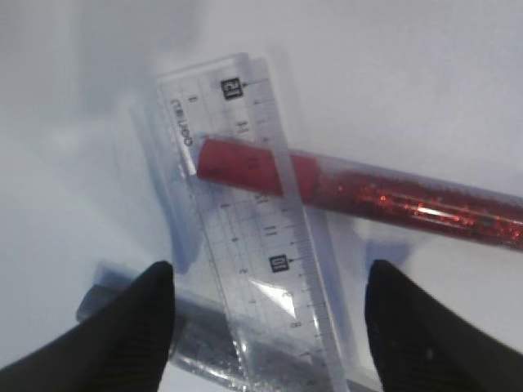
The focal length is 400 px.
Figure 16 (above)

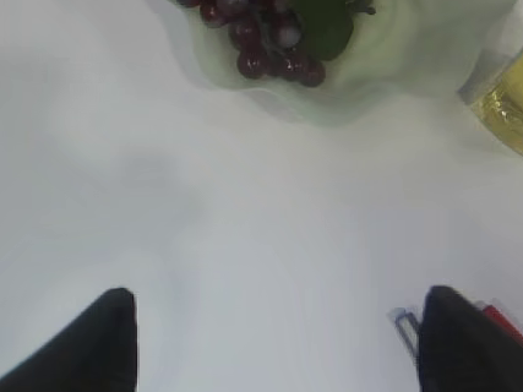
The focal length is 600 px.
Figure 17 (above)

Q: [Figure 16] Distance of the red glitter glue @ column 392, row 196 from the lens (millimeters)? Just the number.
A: 114
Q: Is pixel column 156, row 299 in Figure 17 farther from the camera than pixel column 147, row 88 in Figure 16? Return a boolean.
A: true
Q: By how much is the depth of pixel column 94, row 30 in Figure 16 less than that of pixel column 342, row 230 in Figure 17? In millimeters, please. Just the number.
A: 265
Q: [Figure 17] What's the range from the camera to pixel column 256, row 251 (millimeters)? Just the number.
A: 377
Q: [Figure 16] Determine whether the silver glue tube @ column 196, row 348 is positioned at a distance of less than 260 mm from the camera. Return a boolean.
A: true
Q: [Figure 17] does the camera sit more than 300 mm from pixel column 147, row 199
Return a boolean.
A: true
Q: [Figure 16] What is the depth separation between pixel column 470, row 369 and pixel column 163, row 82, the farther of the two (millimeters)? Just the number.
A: 48
